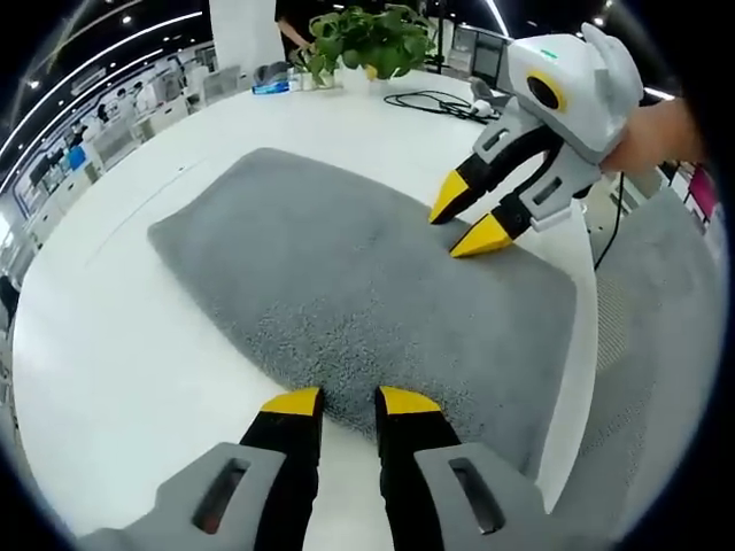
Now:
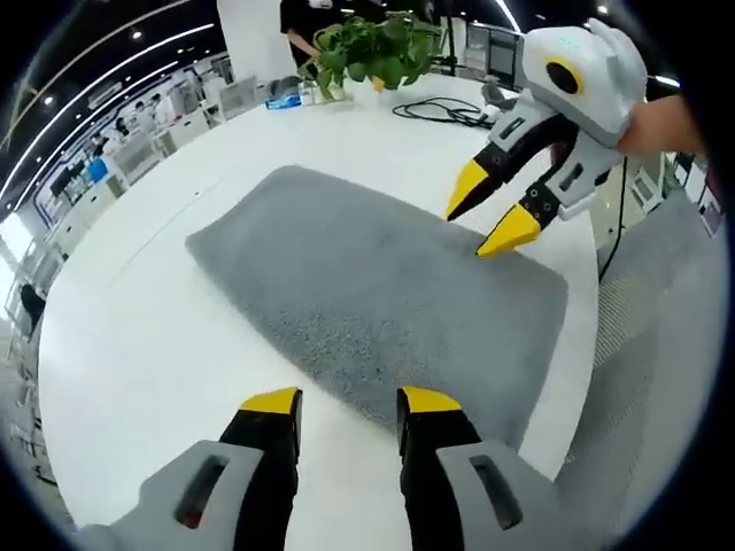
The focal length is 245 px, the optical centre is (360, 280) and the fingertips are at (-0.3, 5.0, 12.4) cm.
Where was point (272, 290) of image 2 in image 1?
[245, 285]
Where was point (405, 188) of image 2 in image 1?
[398, 176]
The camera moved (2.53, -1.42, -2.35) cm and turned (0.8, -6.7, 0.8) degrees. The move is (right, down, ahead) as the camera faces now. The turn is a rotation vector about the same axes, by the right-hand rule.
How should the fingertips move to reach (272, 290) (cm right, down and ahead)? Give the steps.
Match in image 1: (245, 285)
Lens distortion: small
With the camera's turn undone = (245, 285) rotated by (-0.8, 6.7, -0.8) degrees = (278, 289)
Parallax in x = 278 − 272 = 6 px, too small to triangulate
Estimated depth ≈ 20.8 cm
Right of the camera ≈ -7.8 cm
Down from the camera ≈ 1.0 cm
From the fingertips = (right, down, depth) − fingertips = (-7.8, 1.0, 20.8) − (-0.3, 5.0, 12.4) = (-7.5, -4.0, 8.4) cm
Between the fingers? no
